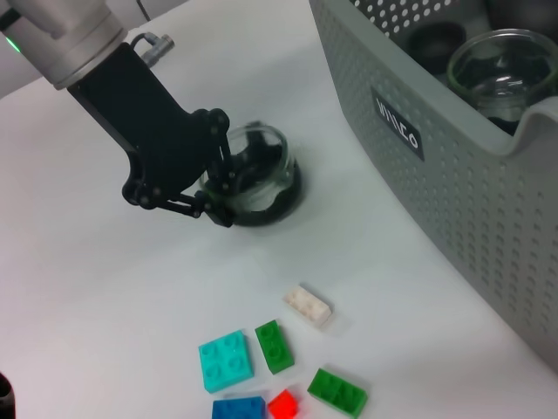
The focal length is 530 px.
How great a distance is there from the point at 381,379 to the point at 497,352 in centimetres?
6.8

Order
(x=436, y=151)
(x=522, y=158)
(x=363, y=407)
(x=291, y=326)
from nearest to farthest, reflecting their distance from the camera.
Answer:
1. (x=522, y=158)
2. (x=436, y=151)
3. (x=363, y=407)
4. (x=291, y=326)

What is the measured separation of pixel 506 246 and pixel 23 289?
389 mm

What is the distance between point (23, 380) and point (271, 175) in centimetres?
23.9

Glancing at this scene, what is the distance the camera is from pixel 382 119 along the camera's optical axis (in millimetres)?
320

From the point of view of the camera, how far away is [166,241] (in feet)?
1.440

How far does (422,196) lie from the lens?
32.0cm

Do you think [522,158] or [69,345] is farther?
[69,345]

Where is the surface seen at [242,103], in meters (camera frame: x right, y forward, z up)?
(-0.041, 0.521, 0.107)

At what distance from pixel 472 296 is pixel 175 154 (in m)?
0.209

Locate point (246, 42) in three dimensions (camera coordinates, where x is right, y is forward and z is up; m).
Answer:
(-0.042, 0.585, 0.187)

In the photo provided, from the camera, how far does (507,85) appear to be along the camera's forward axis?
1.376ft

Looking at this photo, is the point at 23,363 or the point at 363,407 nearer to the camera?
the point at 363,407

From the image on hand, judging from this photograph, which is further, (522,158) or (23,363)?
(23,363)

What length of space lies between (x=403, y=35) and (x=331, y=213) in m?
0.185

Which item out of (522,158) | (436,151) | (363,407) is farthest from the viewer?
(363,407)

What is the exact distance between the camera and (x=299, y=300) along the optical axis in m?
0.361

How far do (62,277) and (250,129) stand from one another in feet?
0.667

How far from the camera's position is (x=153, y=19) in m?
0.683

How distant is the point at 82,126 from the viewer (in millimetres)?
581

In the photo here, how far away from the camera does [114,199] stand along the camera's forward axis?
492 mm

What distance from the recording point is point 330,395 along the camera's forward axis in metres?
0.312

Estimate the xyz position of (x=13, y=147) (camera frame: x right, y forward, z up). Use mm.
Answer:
(-303, 597, 72)
